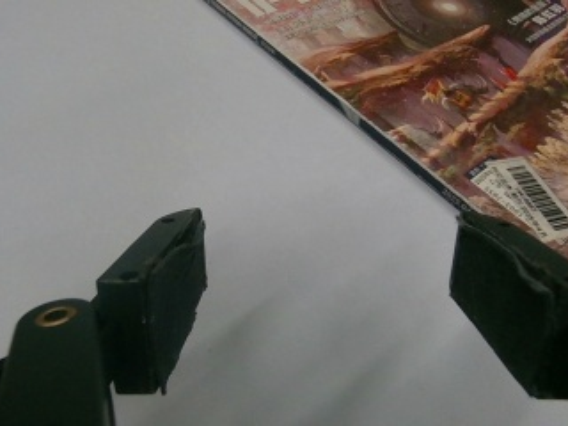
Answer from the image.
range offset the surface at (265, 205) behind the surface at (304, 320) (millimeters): 26
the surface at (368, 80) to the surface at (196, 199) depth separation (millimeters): 40
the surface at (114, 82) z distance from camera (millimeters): 186
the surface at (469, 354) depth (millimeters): 118
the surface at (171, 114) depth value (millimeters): 175
